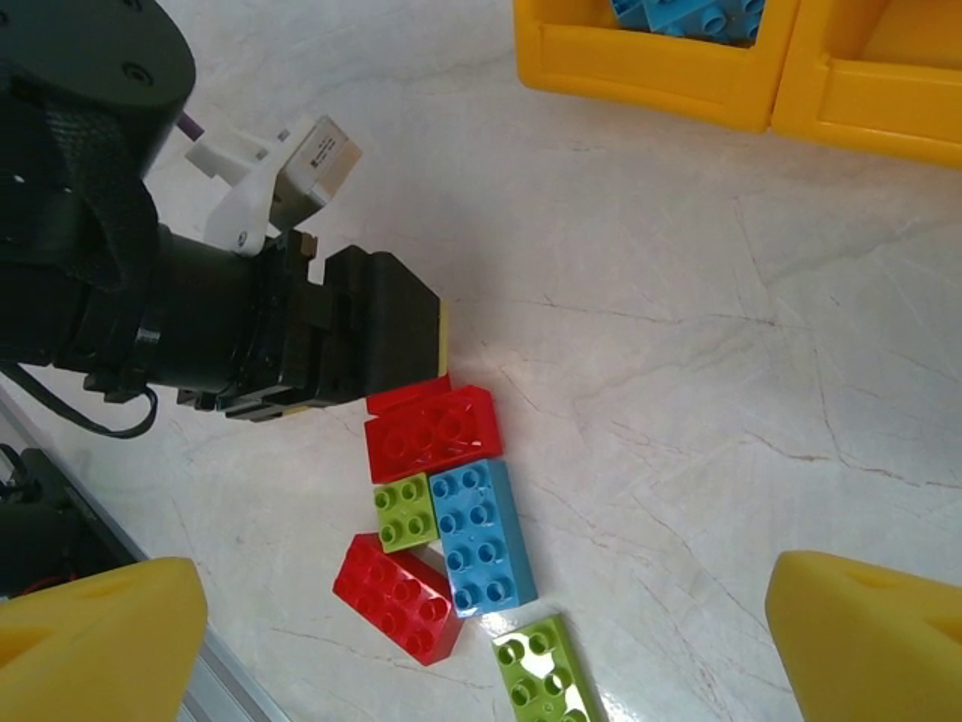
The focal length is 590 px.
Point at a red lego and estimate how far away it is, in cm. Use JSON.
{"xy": [393, 590], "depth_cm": 27.2}
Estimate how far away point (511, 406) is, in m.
0.28
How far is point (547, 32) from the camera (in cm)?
26.3
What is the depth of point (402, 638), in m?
0.27
